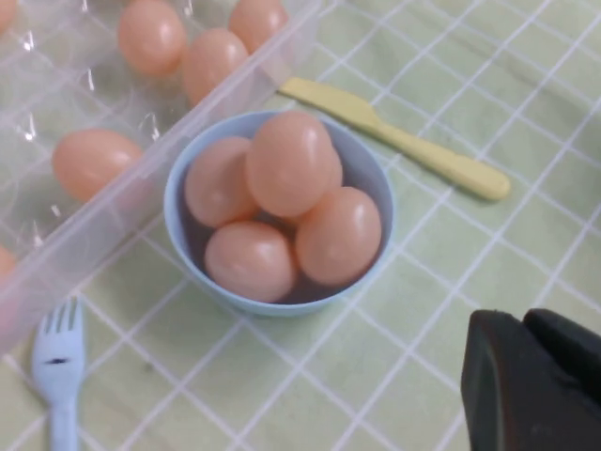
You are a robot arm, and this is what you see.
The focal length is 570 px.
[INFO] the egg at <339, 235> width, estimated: 5.0 cm
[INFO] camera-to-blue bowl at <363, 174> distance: 31.6 cm
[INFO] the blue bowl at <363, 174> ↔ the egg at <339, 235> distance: 5.1 cm
